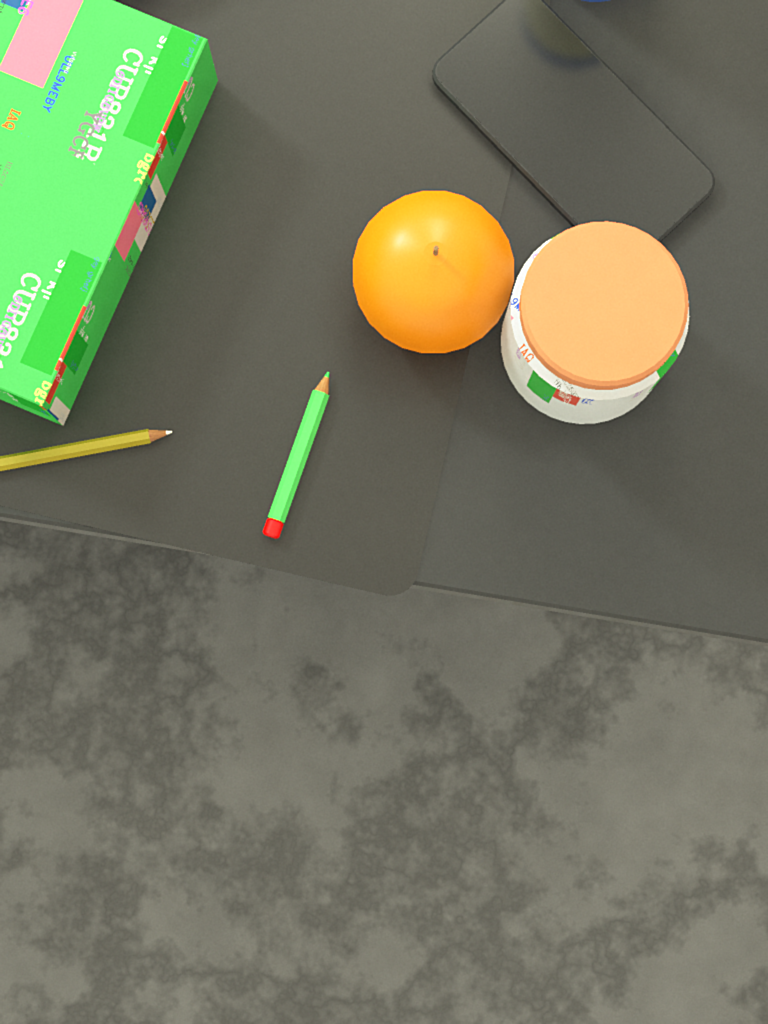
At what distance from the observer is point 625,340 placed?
846mm

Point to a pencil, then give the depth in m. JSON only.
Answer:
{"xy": [297, 459], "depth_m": 0.928}

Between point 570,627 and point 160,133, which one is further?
point 570,627

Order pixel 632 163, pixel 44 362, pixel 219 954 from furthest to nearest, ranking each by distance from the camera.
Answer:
pixel 219 954
pixel 632 163
pixel 44 362

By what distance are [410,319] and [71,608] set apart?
77.7 cm

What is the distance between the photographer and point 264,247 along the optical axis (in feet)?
3.115

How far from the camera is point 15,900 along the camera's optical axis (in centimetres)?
155.2

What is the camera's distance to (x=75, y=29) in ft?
2.952

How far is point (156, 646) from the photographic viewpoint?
1577 mm

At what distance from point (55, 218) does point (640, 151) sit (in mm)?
306

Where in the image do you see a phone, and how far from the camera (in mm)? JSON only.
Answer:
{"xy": [570, 122], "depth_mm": 949}

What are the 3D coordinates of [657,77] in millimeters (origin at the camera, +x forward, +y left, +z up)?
(961, -146, 232)

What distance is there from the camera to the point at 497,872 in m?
1.556

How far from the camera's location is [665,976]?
154.6 cm

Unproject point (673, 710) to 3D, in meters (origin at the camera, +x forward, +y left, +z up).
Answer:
(1.572, -0.253, -0.173)

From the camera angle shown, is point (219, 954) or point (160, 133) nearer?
point (160, 133)

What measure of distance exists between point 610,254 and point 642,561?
17.0 centimetres

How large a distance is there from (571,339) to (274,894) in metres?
0.838

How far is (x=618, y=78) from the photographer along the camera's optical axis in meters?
0.952
